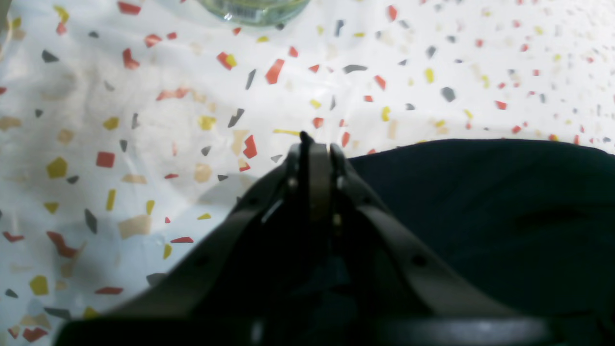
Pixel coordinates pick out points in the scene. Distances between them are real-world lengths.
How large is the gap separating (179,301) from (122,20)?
0.658 ft

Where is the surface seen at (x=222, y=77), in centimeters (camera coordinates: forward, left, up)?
(18.8, 6.0, 6.8)

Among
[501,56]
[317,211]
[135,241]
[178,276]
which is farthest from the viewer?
[501,56]

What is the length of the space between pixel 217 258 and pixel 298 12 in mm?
198

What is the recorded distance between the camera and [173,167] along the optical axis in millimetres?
179

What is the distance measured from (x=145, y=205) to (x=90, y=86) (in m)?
0.083

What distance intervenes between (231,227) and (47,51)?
0.614 feet

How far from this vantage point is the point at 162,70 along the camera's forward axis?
0.590 feet

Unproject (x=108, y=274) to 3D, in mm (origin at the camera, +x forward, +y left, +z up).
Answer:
(168, 128, -65)

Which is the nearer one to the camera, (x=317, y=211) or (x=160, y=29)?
(x=317, y=211)

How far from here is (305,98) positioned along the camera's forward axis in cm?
20.0

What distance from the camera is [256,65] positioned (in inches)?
7.63

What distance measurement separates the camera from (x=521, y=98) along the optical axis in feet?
0.798

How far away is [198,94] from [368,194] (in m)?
0.148

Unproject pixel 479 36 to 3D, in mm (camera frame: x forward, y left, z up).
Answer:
(236, -158, 125)

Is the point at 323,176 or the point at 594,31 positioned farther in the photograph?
the point at 594,31

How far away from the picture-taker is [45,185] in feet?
0.529

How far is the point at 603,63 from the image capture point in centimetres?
27.3

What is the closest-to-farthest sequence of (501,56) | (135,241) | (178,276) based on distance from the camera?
(178,276) < (135,241) < (501,56)

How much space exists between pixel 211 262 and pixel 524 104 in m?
0.304

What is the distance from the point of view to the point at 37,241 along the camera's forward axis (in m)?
0.159

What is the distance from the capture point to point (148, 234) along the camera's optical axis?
17.4cm

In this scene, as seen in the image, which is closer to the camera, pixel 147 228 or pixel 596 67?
pixel 147 228
